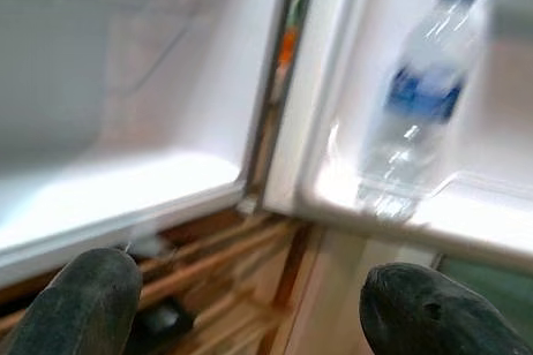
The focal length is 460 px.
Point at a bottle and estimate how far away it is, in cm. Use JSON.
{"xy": [398, 160], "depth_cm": 46.3}
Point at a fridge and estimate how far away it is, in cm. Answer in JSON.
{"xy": [113, 82], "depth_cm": 62.0}
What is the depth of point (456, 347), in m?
0.067
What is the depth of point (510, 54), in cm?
40.5
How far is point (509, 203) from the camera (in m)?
0.435
